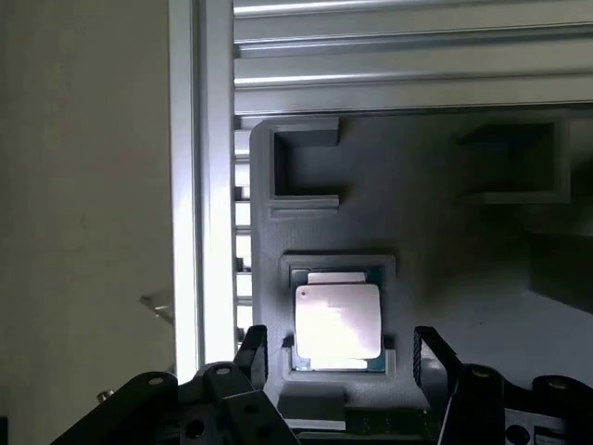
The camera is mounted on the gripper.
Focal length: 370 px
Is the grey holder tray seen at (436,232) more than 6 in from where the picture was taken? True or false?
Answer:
true
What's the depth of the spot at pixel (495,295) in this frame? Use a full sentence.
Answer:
Judging by eye, the spot at pixel (495,295) is 7.2 in from the camera.
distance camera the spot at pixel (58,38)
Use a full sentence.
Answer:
Looking through the camera, the spot at pixel (58,38) is about 43.0 in away.
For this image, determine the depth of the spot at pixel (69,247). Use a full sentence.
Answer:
Judging by eye, the spot at pixel (69,247) is 43.3 in from the camera.
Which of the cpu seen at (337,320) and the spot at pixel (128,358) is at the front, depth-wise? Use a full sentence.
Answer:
The cpu seen at (337,320) and the spot at pixel (128,358) differ in depth, and the closer of them is the cpu seen at (337,320).
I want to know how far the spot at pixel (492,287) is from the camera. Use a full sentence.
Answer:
The spot at pixel (492,287) has a depth from the camera of 7.2 in.
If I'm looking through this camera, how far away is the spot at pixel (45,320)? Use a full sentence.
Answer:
Relative to the camera, the spot at pixel (45,320) sits at a depth of 43.9 in.
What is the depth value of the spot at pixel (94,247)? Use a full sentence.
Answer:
The camera's distance to the spot at pixel (94,247) comes out to 43.0 in.
